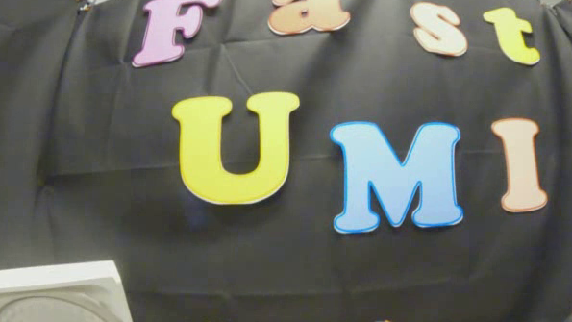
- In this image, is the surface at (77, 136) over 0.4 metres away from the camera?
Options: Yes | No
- Yes
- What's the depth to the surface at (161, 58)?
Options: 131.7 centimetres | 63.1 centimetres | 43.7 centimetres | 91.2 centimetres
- 91.2 centimetres
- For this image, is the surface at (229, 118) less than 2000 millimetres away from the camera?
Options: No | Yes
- Yes
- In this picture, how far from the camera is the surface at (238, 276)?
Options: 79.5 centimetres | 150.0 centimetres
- 79.5 centimetres
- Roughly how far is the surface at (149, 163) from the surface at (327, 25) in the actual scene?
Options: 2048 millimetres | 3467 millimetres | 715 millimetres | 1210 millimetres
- 715 millimetres
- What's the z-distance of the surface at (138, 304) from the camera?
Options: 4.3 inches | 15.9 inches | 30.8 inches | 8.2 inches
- 30.8 inches
